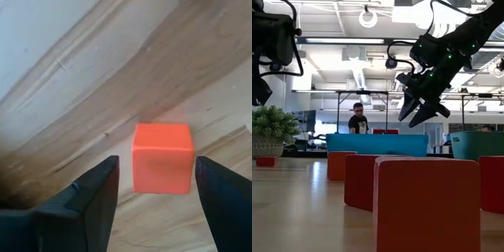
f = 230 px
[INFO] depth at the point at (202,90): 13.0 centimeters
[INFO] the orange cube at pixel (160,157) range from camera: 11.1 centimeters
[INFO] farther target (the point at (94,178), the point at (115,62)): The point at (115,62)
[INFO] real distance the point at (198,105) to the orange cube at pixel (160,157): 4.5 centimeters
[INFO] depth of the point at (94,111): 14.8 centimeters
[INFO] measured depth of the point at (170,21): 11.6 centimeters
[INFO] the point at (198,105) z distance from camera: 13.4 centimeters
[INFO] camera-to-point at (151,210) distance: 18.0 centimeters
